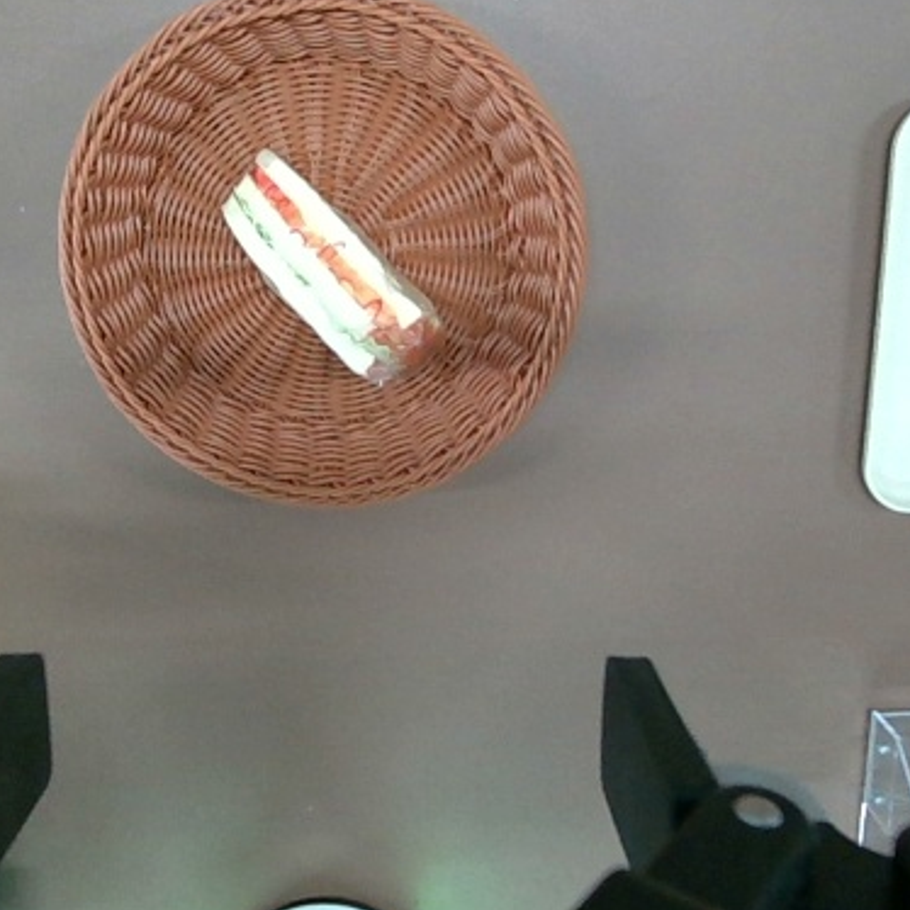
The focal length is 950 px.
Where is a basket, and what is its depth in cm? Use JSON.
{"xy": [383, 98], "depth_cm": 54.2}
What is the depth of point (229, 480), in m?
0.555
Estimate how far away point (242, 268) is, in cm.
55.9
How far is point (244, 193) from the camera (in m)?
0.523
